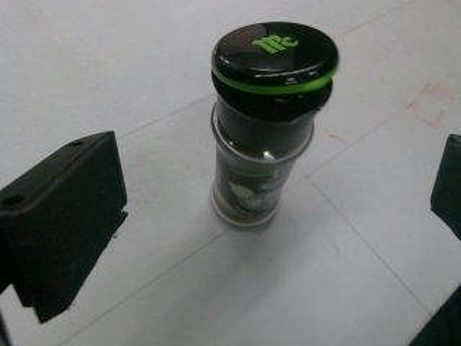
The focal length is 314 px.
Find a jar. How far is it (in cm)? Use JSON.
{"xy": [264, 123], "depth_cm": 10.1}
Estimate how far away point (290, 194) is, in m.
0.20
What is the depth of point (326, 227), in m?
0.19
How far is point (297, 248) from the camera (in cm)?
18.3
